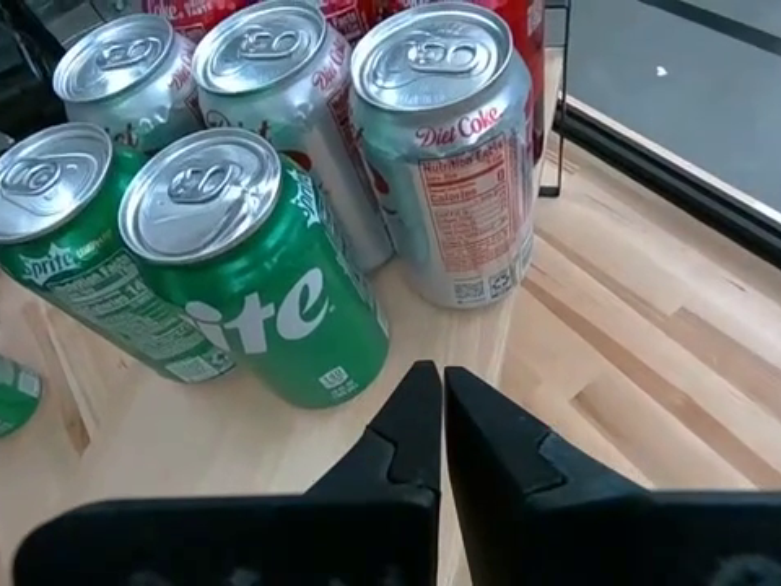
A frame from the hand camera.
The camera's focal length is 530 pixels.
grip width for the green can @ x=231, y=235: 5.9 cm
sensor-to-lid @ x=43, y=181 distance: 18.1 cm
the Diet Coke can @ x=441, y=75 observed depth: 16.6 cm
